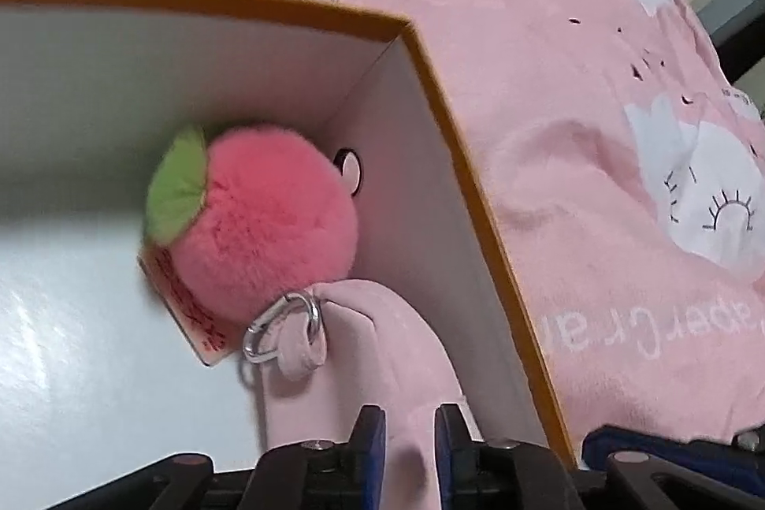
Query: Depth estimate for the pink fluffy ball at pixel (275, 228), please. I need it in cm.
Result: 21.6 centimetres
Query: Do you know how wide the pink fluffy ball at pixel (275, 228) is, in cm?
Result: 7.7 centimetres
